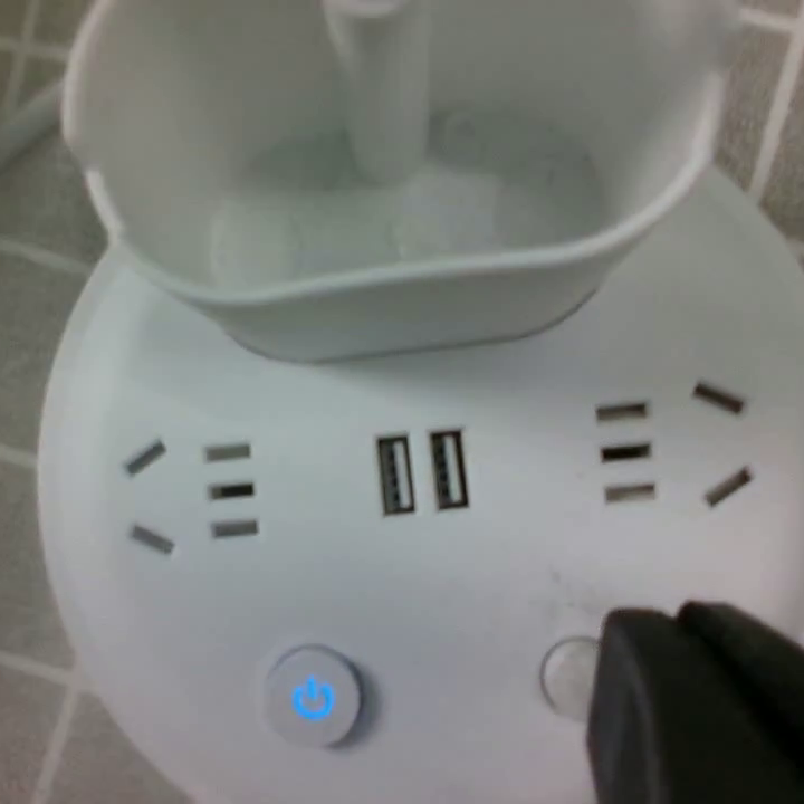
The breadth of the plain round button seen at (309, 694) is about fifteen millimetres.
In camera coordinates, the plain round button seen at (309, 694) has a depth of one hundred sixty-one millimetres.
